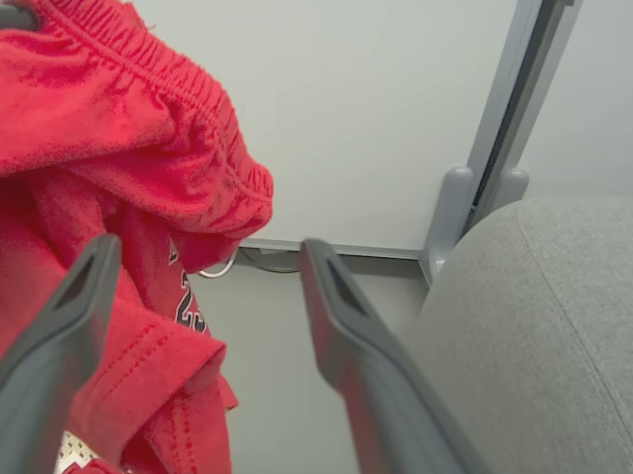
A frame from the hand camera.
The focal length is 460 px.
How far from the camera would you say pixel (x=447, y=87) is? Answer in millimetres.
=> 653 millimetres
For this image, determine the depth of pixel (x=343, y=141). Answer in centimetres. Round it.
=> 69 centimetres
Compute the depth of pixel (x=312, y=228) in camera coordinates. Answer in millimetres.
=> 783 millimetres
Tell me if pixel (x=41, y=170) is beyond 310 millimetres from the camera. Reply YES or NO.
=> NO
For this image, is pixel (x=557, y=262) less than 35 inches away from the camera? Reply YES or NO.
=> YES
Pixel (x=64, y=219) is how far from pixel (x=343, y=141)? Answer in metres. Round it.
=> 0.59 metres
